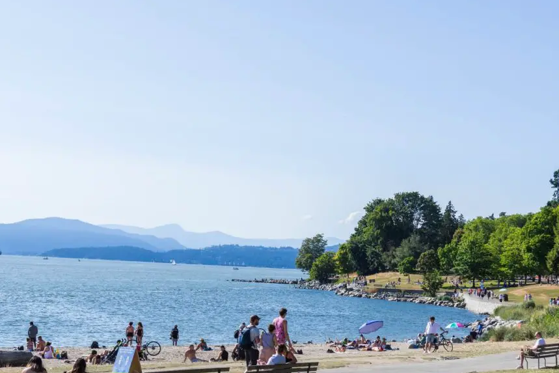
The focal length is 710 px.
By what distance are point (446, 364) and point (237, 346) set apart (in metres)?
9.25

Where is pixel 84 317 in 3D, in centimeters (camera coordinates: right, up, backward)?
(-1931, -1306, -7066)

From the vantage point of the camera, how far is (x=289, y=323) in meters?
73.8

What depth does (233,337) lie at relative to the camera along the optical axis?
57.6m

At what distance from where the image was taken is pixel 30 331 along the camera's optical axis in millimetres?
41133

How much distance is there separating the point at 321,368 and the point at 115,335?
35787 millimetres

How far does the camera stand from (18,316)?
68.7 metres

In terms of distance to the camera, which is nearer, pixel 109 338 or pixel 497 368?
pixel 497 368

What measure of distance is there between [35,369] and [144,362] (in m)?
14.3

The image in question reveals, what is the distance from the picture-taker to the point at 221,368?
17.2 metres

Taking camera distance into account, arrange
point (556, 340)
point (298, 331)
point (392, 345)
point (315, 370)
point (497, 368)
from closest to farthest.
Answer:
1. point (315, 370)
2. point (497, 368)
3. point (556, 340)
4. point (392, 345)
5. point (298, 331)

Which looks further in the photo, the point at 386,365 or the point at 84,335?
the point at 84,335

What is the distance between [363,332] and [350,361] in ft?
62.9

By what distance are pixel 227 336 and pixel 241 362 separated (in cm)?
2991

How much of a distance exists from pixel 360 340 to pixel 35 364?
1339 inches

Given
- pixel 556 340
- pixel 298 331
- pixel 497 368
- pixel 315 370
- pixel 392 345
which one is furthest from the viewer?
pixel 298 331

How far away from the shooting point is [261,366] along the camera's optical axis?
58.2ft

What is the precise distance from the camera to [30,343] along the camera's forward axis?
40124mm

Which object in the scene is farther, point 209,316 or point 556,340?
point 209,316

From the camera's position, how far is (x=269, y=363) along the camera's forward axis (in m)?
19.0

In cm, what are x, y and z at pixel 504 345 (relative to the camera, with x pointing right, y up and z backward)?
(1180, -832, -3707)

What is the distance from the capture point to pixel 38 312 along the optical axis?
246ft

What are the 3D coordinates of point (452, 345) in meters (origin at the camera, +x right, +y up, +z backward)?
(9.09, -8.34, -37.16)
